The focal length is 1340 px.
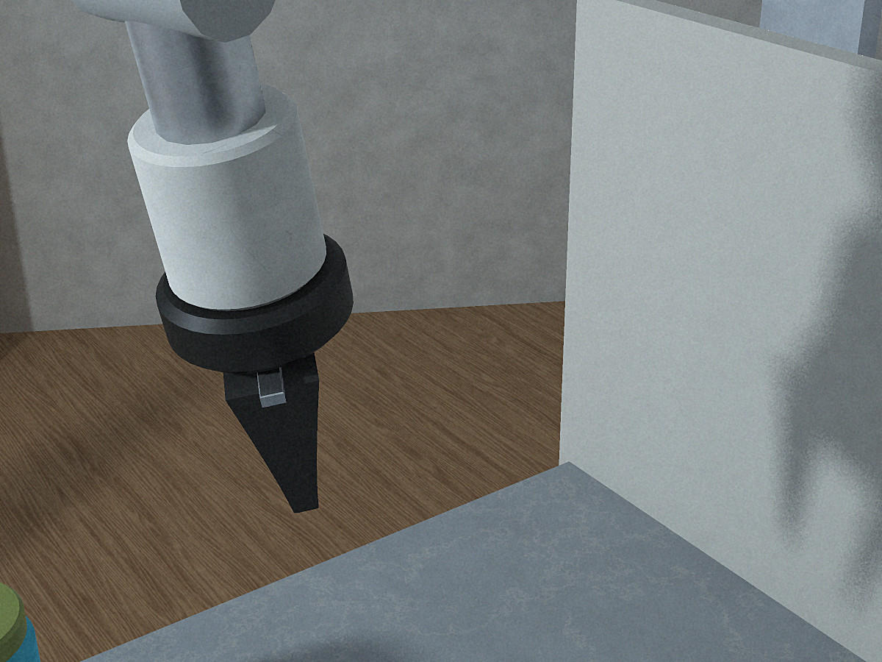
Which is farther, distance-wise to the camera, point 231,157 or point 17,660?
point 17,660

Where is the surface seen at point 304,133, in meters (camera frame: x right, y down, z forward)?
(-0.282, -0.409, 2.777)

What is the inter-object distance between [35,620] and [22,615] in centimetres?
143.4

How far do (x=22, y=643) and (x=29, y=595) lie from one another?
1484 mm

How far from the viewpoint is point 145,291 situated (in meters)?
2.894

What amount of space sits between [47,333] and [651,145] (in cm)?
225.3

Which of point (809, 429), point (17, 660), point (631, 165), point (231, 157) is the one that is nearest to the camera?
point (231, 157)

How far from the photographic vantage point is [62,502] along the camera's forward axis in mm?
2317

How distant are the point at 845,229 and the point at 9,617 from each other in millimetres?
499

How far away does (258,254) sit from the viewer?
544mm

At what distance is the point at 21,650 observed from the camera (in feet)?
2.247

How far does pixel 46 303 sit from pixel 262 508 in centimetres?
87.6

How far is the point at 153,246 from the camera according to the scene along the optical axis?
285.0cm

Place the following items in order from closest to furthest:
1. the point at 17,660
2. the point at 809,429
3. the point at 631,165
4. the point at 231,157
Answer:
1. the point at 231,157
2. the point at 17,660
3. the point at 809,429
4. the point at 631,165

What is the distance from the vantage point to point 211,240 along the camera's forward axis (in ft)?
1.762

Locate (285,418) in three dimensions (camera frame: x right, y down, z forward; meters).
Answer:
(-0.068, 0.038, 0.586)

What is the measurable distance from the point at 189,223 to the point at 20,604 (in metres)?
0.270

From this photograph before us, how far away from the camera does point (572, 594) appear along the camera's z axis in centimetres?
89.9

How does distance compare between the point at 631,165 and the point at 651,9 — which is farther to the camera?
the point at 631,165

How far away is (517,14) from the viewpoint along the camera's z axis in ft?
8.914

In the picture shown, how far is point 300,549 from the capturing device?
2189mm

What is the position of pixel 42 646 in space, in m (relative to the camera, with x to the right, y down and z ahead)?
(-0.589, 0.465, 1.980)

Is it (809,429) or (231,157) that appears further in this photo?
(809,429)
